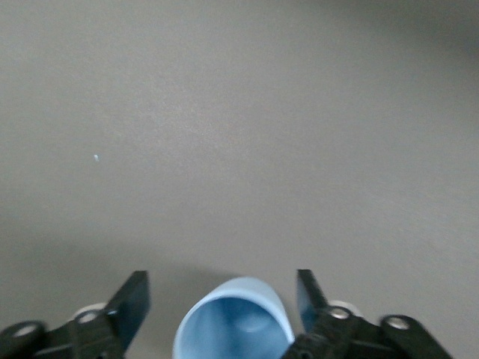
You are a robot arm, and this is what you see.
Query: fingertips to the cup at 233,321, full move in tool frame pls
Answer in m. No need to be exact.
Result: right 0.00, down 0.09, forward 0.11
